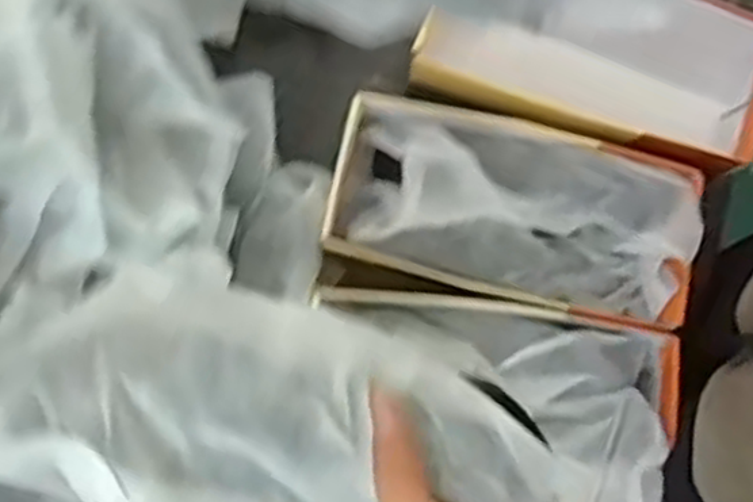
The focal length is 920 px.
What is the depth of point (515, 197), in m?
0.68
